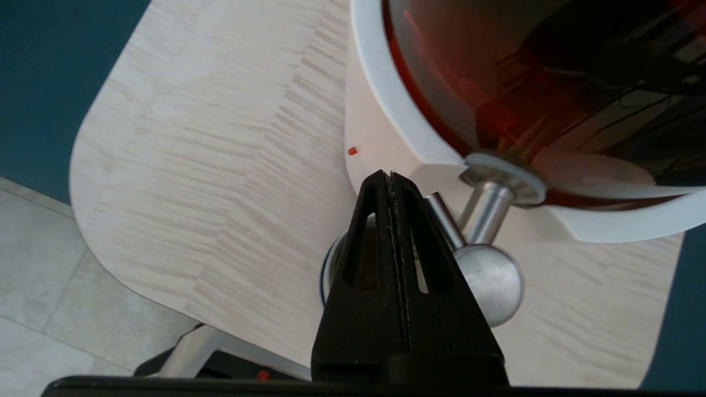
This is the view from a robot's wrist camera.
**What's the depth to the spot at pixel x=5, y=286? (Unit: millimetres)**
1075 millimetres.

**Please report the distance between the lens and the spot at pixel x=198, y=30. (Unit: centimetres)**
39.6 centimetres.

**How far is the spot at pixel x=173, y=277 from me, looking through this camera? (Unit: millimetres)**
359 millimetres.

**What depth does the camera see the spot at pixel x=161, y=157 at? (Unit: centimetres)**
37.6 centimetres.

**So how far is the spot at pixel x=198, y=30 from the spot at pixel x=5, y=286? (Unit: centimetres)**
121.2 centimetres.

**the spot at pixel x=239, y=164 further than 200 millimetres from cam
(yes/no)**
Yes.

